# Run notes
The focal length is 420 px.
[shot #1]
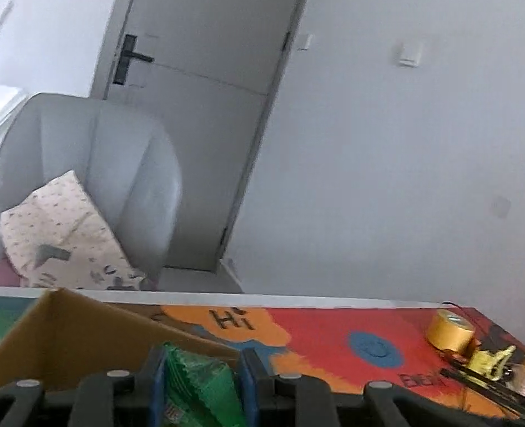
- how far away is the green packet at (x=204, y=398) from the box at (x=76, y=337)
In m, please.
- 0.195 m
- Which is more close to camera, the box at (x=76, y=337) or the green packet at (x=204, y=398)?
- the green packet
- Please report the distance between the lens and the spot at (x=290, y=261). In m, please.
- 1.745 m
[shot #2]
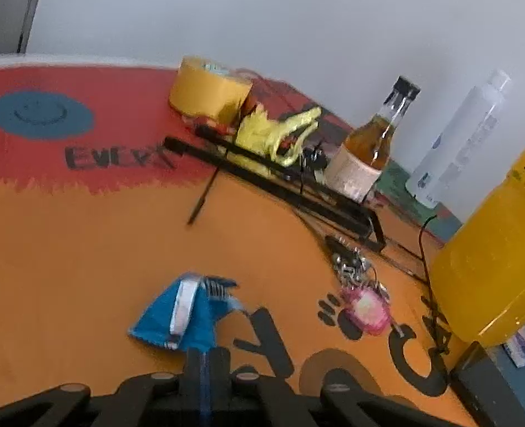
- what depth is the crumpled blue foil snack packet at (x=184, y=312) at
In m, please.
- 0.187 m
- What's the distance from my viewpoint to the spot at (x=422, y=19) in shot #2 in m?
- 0.633 m
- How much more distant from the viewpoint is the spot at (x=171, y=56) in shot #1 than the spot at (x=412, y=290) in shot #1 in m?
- 0.558 m
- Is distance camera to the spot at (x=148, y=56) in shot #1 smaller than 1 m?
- no
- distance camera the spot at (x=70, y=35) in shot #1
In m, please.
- 1.504 m
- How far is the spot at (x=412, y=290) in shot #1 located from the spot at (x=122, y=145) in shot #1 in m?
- 0.925 m
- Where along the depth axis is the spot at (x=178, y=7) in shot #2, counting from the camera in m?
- 0.973 m
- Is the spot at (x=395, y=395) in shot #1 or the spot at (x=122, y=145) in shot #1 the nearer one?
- the spot at (x=395, y=395) in shot #1
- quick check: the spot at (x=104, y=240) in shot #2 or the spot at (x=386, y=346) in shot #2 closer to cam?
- the spot at (x=104, y=240) in shot #2
